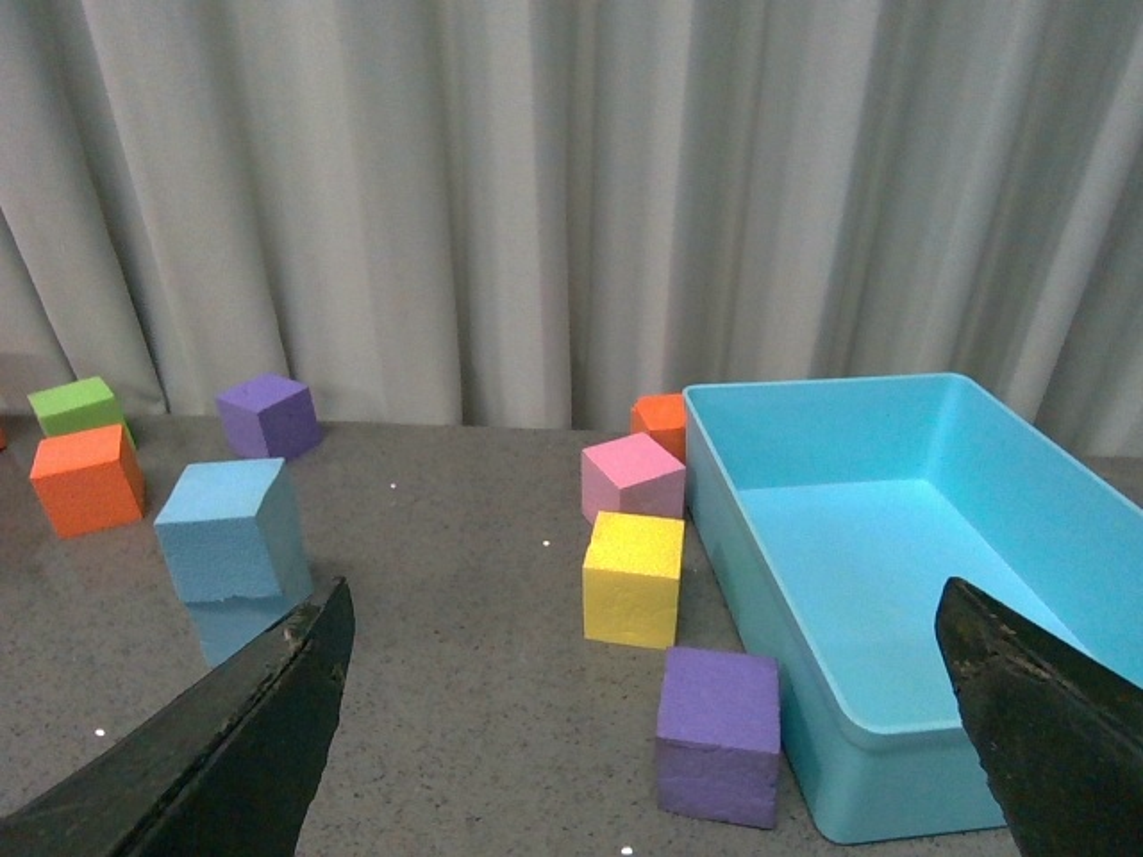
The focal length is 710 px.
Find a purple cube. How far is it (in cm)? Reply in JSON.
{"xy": [718, 732], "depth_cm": 33.4}
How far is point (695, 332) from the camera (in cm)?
70.5
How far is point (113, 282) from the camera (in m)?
0.664
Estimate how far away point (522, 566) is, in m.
0.527
